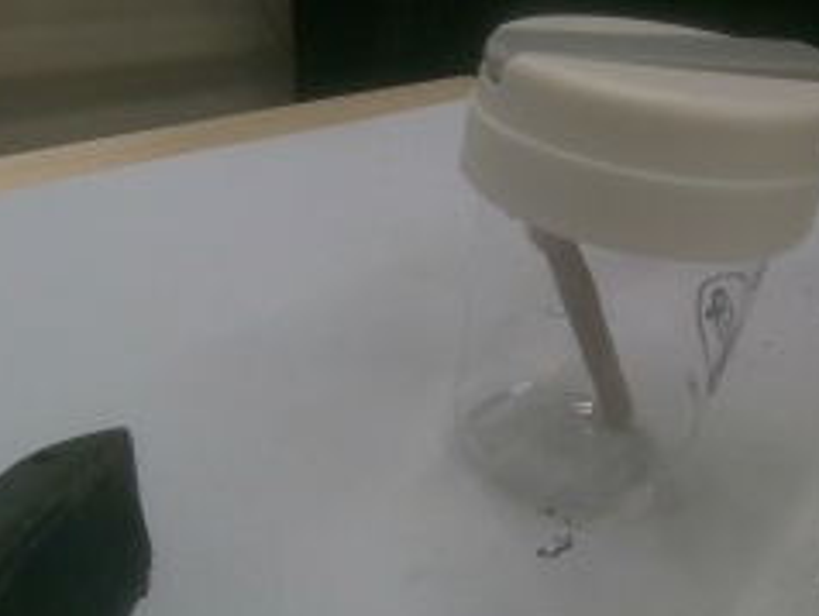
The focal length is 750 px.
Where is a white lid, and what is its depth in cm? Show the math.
Pixel: (648, 160)
Opposite edges: (641, 251), (663, 66)
Apparent size = sqrt((663 - 641)^2 + (251 - 66)^2) = 186 px
Actual size ≈ 3.6 cm
Depth = focal length * actual size / apparent size = 750 * 3.6 / 186 = 14.5 cm
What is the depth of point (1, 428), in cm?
22.1
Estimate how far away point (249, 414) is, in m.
0.24
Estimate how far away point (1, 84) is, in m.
1.31
